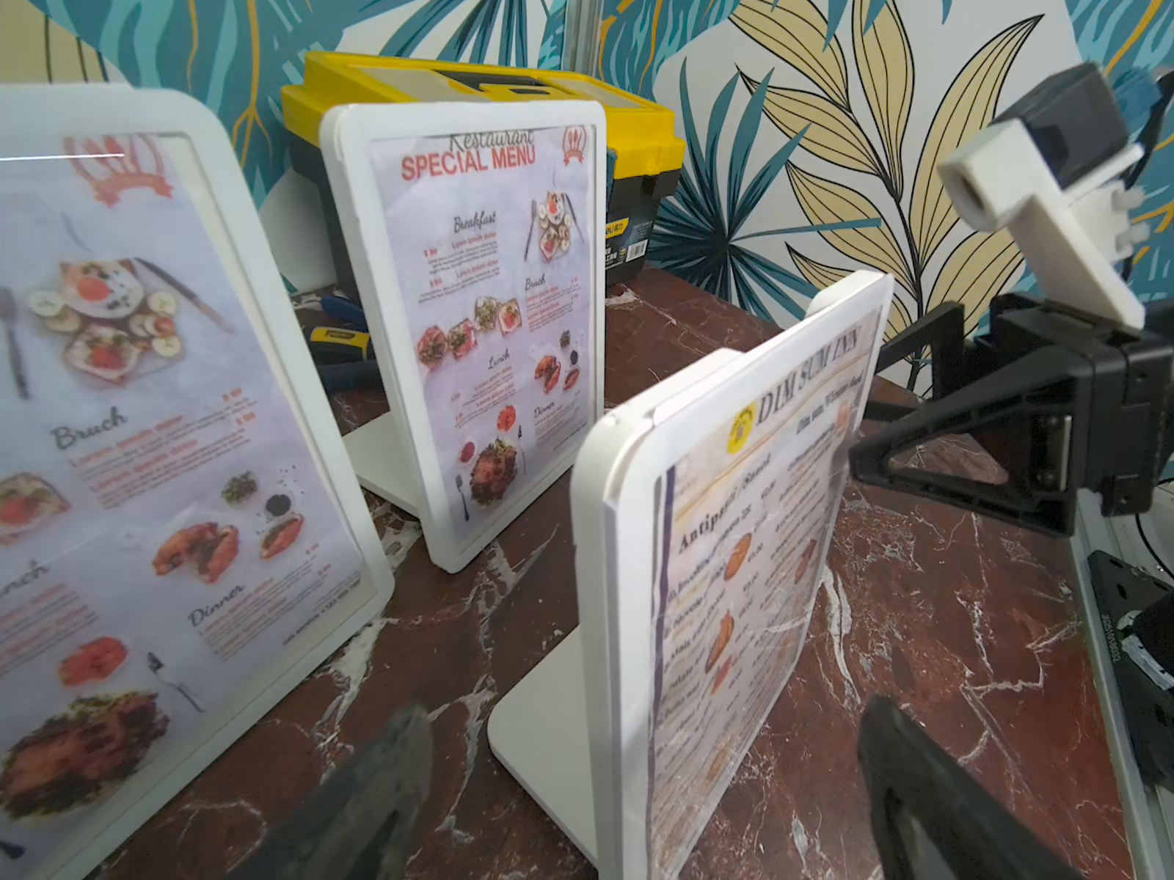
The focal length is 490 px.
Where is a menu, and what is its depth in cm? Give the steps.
Position in the image: (149, 548)
Edges: (157, 136), (157, 761)
Size in the image = 761 − 136 = 625 px
Actual size ≈ 21.0 cm
Depth = focal length × actual size / size in the image = 490 × 21.0 / 625 = 16.5 cm
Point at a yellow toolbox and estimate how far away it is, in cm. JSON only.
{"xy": [345, 78], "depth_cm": 34.1}
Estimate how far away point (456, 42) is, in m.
0.54
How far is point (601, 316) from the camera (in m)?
0.35
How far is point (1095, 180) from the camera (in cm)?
17.8
